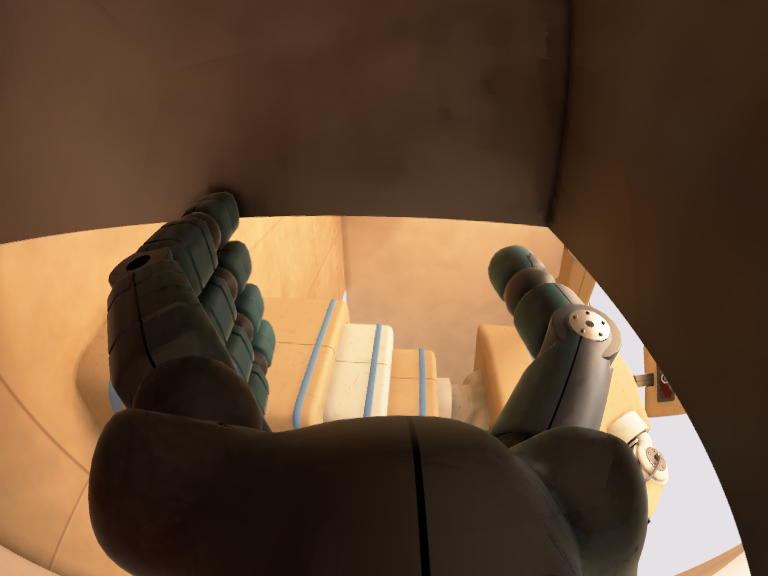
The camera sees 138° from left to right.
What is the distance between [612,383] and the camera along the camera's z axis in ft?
1.686

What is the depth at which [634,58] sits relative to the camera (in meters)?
0.061

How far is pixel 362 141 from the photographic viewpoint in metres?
0.133

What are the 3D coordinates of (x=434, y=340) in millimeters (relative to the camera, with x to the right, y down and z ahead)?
(586, 609, 3637)

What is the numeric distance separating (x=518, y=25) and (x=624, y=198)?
0.288 feet

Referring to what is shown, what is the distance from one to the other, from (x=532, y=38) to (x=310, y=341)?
0.556 meters

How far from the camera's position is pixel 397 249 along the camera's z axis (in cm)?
304.4

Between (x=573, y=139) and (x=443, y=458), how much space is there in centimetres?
14.1

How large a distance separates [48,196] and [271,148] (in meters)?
0.222

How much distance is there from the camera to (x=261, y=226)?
4.092ft

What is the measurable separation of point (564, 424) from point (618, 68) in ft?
0.389

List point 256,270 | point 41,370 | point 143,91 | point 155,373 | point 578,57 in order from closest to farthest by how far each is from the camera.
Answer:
point 155,373 < point 578,57 < point 143,91 < point 41,370 < point 256,270

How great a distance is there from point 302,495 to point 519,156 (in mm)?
150

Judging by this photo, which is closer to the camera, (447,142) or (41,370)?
(447,142)

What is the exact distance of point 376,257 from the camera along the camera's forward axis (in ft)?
10.193

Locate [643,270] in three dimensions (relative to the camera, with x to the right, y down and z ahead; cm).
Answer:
(7.9, -0.5, 7.5)

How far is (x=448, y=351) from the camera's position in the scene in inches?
146.45

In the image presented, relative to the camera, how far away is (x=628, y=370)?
1.764 feet

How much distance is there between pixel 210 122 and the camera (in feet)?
0.421

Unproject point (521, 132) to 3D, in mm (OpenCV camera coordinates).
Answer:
(63, -71, 124)

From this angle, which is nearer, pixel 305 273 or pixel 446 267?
pixel 305 273

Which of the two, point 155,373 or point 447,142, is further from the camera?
point 447,142

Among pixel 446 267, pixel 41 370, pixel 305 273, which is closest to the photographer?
pixel 41 370
